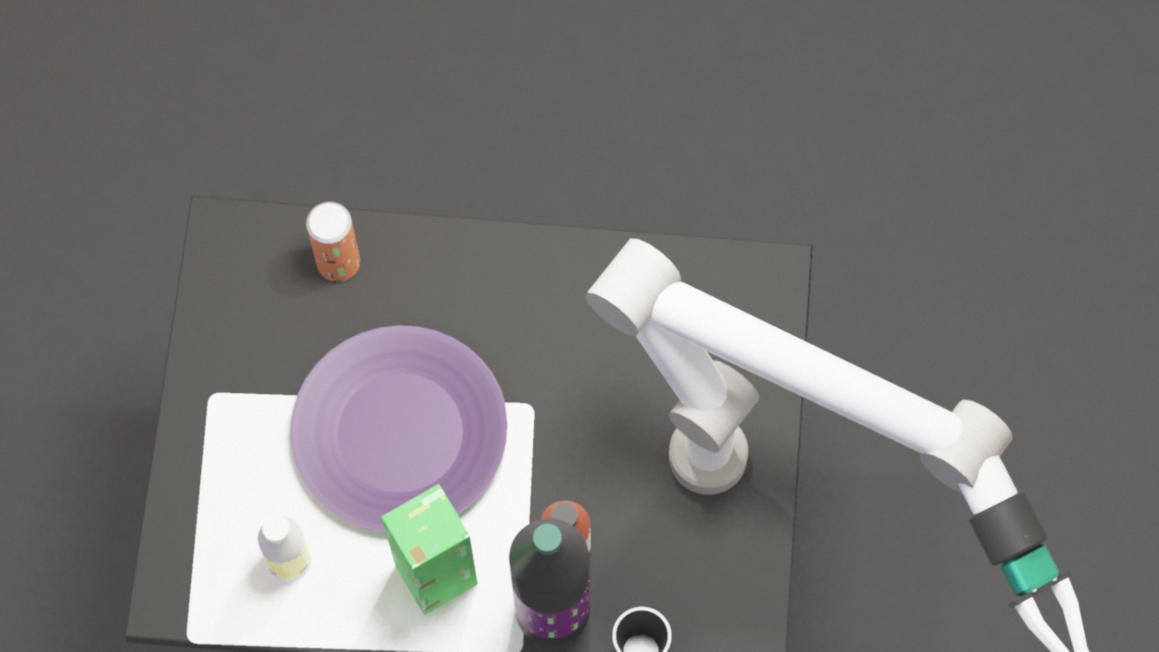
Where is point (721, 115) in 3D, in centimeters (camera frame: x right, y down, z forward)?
(22.5, -33.5, 426.2)

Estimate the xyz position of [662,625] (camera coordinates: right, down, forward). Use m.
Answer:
(0.095, 0.343, 3.071)

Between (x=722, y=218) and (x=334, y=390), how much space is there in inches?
44.29

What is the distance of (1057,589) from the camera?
2.962m

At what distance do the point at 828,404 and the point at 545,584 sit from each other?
36.5cm

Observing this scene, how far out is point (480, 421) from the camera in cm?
321.8

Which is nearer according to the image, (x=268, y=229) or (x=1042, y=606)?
(x=268, y=229)

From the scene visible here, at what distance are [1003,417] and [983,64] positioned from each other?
0.595 metres

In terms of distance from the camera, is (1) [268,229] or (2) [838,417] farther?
(2) [838,417]

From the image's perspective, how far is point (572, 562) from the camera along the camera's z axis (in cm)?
290.0

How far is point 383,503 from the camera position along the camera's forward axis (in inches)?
125.40

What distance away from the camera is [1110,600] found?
3.982 m

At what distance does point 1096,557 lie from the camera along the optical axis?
13.142 ft

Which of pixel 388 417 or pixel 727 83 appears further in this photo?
pixel 727 83

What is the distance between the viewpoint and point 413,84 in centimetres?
428.5

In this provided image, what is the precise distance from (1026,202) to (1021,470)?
0.441 metres

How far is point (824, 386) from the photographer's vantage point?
2.902m
